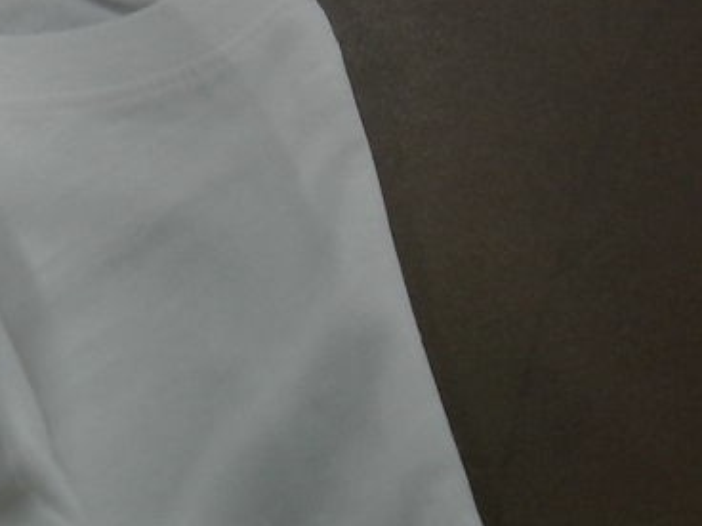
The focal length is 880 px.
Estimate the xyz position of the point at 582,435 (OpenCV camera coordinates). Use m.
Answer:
(0.045, 0.033, 0.172)

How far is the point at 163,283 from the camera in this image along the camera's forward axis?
7.71 inches

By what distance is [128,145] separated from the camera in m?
0.212

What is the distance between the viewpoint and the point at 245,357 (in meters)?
0.186

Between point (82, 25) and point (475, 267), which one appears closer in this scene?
point (475, 267)

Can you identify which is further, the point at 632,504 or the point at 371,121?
the point at 371,121

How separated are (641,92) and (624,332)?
5.8 cm

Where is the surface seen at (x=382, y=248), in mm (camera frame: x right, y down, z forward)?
(7, -3, 192)

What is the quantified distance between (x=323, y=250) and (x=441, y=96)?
0.155 feet

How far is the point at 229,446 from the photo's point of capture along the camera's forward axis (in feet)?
0.585

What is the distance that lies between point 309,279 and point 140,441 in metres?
0.050

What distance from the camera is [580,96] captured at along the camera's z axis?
0.203 m

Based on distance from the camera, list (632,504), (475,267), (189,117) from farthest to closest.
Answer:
(189,117), (475,267), (632,504)

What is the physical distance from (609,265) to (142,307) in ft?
0.330

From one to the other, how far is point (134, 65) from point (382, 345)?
9.8 cm

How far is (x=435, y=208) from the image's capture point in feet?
0.644

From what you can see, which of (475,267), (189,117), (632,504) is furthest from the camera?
(189,117)

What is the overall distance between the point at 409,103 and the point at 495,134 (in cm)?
2.2

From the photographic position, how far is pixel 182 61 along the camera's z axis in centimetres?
21.9

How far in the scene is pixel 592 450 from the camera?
170mm

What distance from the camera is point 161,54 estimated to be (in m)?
0.221

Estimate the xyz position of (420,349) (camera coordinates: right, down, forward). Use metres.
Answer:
(0.014, 0.018, 0.182)

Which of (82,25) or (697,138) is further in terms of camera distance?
(82,25)
